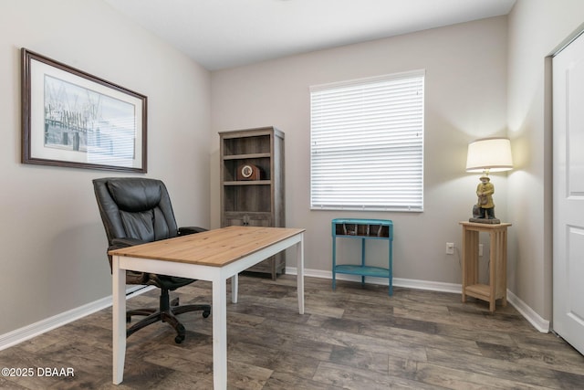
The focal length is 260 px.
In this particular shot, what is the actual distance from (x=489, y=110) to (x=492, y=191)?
2.79 feet

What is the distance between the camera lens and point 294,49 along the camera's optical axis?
3.13 metres

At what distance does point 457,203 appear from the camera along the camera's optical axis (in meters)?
2.65

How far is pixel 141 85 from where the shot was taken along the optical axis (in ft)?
8.87

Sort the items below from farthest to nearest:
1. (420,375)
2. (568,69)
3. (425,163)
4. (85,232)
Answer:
(425,163), (85,232), (568,69), (420,375)

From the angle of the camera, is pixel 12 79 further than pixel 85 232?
No

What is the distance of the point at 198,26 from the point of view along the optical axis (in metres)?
2.69

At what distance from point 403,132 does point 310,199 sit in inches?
49.8

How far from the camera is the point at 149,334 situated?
1.87 m

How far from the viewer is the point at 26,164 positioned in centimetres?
184

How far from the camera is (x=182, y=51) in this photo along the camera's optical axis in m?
3.18

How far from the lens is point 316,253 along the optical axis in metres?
3.17

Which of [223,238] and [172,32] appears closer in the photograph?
[223,238]

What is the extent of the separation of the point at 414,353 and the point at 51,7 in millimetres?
3513

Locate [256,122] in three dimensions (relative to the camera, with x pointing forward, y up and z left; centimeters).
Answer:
(346, 94, 46)

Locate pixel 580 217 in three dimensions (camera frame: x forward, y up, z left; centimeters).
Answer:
(159, -14, -174)

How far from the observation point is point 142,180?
2131mm

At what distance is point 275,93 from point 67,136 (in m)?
2.17

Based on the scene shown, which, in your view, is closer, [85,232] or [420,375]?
[420,375]

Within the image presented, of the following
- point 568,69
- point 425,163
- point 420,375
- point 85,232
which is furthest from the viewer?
point 425,163

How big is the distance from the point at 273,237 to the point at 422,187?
1.84 metres

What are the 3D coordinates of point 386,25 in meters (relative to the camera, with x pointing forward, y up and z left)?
(2.65, 1.71, -0.95)

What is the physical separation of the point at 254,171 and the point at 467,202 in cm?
232
